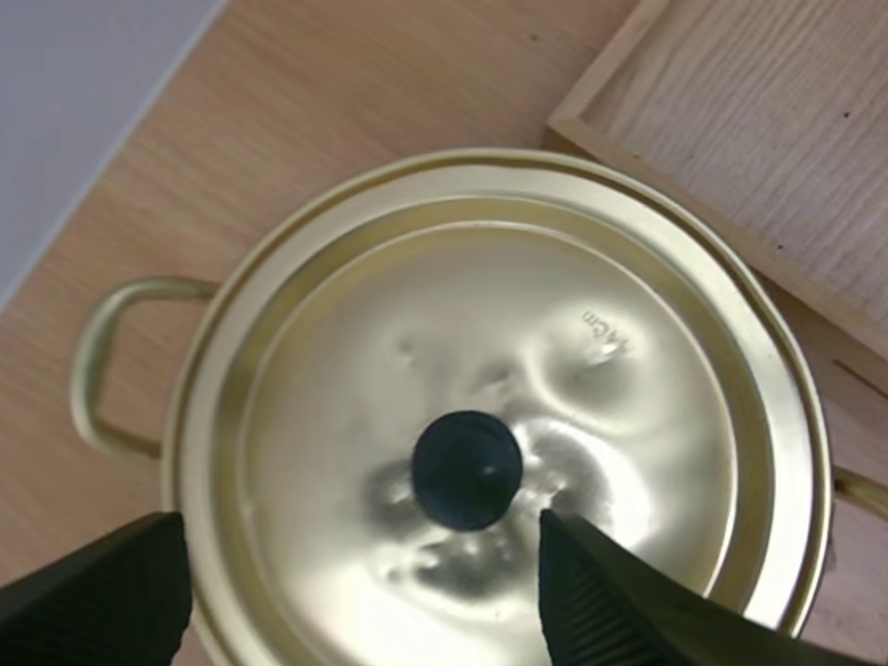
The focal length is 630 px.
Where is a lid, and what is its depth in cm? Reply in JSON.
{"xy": [526, 288], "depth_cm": 16.7}
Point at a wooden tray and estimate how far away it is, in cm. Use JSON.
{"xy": [775, 115], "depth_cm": 21.9}
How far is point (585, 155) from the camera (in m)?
0.21
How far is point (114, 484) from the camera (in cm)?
25.5
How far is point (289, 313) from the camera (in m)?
0.18
